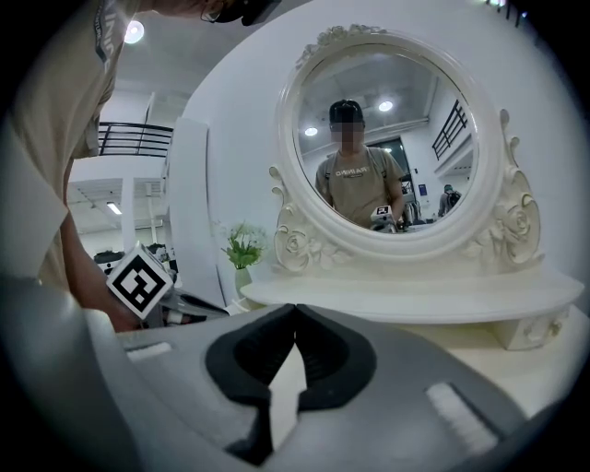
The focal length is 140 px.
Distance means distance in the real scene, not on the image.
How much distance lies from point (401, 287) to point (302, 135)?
18.06 inches

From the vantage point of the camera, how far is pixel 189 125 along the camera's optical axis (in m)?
0.699

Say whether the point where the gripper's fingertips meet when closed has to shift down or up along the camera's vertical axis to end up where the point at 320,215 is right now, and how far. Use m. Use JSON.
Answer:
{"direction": "up", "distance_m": 0.103}

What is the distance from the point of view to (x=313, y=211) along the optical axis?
12.52 inches

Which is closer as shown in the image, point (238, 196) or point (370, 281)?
point (370, 281)

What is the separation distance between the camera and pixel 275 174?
1.250 feet

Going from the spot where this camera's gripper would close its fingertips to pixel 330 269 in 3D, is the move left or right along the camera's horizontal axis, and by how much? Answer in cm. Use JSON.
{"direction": "right", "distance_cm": 9.3}

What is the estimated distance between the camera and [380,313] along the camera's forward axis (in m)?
0.166

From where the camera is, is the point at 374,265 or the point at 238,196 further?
the point at 238,196

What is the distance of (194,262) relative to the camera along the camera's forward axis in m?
0.754

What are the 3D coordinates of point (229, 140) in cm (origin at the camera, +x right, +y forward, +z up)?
(-36.3, 63.0, 53.2)

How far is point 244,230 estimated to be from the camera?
1.246 feet

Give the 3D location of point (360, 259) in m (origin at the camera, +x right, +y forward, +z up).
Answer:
(0.142, 0.281, -0.048)

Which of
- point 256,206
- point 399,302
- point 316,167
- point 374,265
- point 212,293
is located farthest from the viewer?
point 212,293

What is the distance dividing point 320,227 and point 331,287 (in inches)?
5.40

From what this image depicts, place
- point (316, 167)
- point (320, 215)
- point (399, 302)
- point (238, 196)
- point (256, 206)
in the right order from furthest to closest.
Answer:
point (238, 196) > point (256, 206) > point (316, 167) > point (320, 215) > point (399, 302)

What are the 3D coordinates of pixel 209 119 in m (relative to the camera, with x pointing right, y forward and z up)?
(-0.685, 0.806, 0.946)

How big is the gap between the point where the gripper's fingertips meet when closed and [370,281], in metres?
0.243

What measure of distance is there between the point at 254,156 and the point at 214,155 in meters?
0.482

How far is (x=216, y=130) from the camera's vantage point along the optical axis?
0.729 m

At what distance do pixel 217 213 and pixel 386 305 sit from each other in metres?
0.887

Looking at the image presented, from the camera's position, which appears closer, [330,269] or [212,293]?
[330,269]

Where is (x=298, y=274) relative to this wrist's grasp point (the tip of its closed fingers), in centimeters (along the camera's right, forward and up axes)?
(1.6, 27.6, -5.2)

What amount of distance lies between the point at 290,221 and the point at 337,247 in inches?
5.72

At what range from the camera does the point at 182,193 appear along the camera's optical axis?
709 millimetres

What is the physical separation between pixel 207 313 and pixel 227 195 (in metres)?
0.634

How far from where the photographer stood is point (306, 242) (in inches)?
13.81
